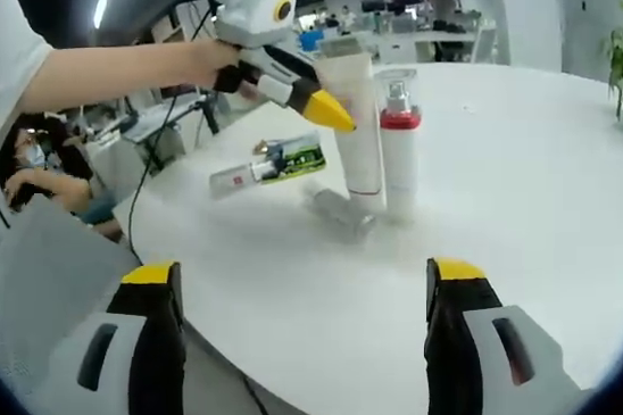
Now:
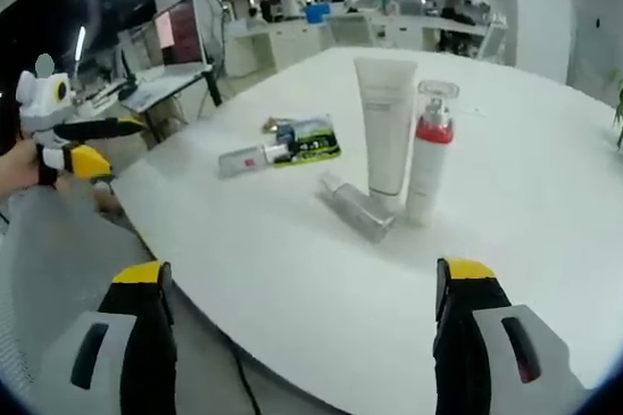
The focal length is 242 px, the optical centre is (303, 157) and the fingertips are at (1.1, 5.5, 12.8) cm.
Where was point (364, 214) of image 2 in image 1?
[342, 215]
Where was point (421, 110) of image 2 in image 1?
[382, 100]
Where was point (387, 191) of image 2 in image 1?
[366, 191]
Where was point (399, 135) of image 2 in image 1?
[367, 130]
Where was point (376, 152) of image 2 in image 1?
[349, 152]
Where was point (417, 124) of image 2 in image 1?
[380, 114]
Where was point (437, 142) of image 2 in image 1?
[402, 129]
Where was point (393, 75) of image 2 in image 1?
[351, 69]
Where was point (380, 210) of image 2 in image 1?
[357, 210]
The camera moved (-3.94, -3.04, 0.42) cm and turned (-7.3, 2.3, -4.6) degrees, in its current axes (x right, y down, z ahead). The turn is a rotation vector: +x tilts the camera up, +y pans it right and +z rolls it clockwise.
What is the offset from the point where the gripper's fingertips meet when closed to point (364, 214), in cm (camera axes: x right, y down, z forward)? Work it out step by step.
Same point in image 1: (342, 215)
Lens distortion: small
Corrected for the turn = (342, 215) rotated by (7.3, -2.3, 4.6) degrees = (328, 185)
Shift in x = 328 − 364 = -36 px
Pixels from centre = 328 − 303 = 25 px
Depth = (focal length × move right − pixels from centre × move ahead) ÷ shift = (242 × (-3.94) − 25 × 0.42) ÷ (-36) = (-953.48 − 10.5) ÷ (-36) = -963.98 ÷ (-36) = 26.8 cm
Right of the camera ≈ 7.1 cm
Down from the camera ≈ 6.6 cm
Offset = (right, down, depth) − fingertips = (7.1, 6.6, 26.8) − (1.1, 5.5, 12.8) = (6.0, 1.1, 14.0) cm
Between the fingers? no
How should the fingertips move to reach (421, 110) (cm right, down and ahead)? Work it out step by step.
Same point in image 1: (382, 100)
Lens distortion: too large to triangulate
Depth by eye ≈ 20.5 cm
Right of the camera ≈ 11.1 cm
Down from the camera ≈ -4.4 cm
Offset = (right, down, depth) − fingertips = (11.1, -4.4, 20.5) − (1.1, 5.5, 12.8) = (10.0, -9.9, 7.7) cm
Between the fingers? no
